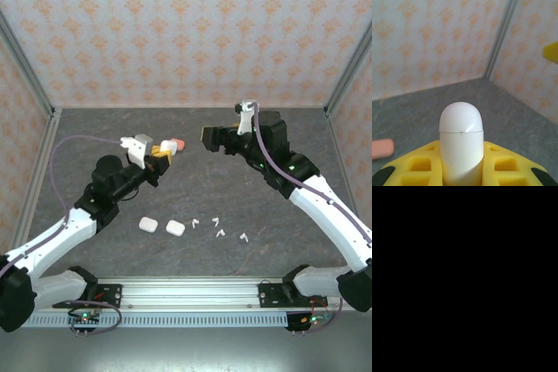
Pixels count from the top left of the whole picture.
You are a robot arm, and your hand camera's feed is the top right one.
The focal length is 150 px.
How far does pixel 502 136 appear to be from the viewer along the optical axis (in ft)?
1.668

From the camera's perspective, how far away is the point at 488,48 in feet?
2.668

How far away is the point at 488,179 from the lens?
0.055 meters

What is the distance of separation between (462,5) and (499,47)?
12.41 inches

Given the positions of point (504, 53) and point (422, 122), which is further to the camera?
point (504, 53)

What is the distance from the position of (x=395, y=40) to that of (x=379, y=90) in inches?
7.26

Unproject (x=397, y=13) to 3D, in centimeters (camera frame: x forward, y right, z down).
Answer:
(44.2, -19.8, -23.4)

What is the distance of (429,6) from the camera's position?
1.620 ft

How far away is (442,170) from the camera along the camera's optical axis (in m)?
0.066

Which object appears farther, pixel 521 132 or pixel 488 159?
pixel 521 132

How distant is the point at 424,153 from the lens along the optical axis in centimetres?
7.2

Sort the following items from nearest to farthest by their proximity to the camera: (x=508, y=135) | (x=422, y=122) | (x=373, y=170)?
(x=373, y=170) → (x=422, y=122) → (x=508, y=135)

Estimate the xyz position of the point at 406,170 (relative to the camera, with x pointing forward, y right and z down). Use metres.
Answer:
(0.060, -0.023, 0.031)

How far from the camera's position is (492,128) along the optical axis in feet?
1.741

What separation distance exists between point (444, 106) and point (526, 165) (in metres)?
0.517

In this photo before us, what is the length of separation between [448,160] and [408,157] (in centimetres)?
1.9

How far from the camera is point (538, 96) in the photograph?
0.730 m

